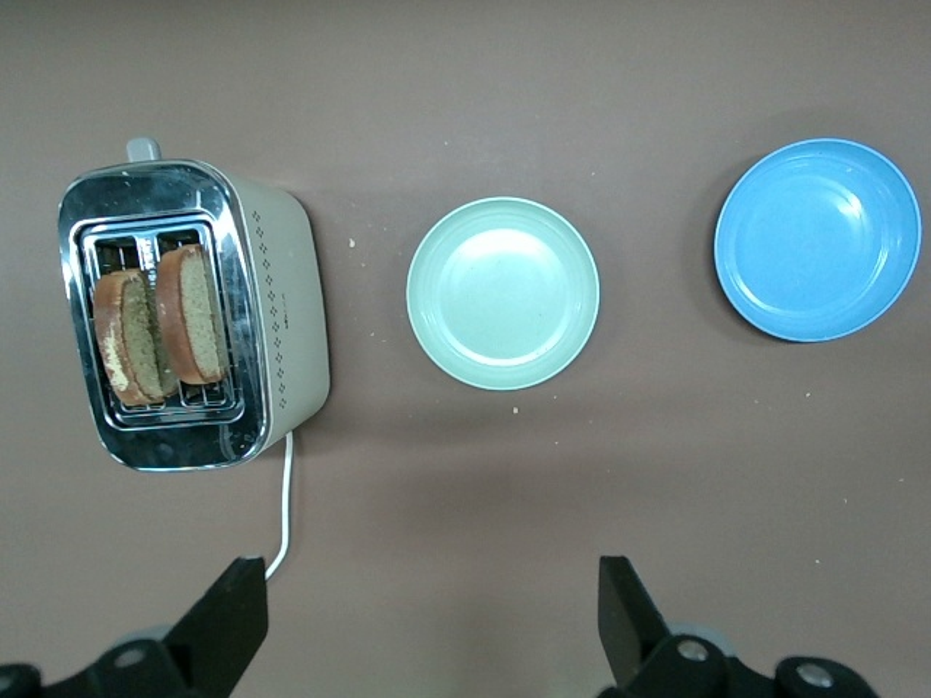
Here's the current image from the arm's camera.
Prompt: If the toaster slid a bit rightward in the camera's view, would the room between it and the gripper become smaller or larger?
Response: smaller

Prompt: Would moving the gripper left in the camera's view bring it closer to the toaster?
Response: yes

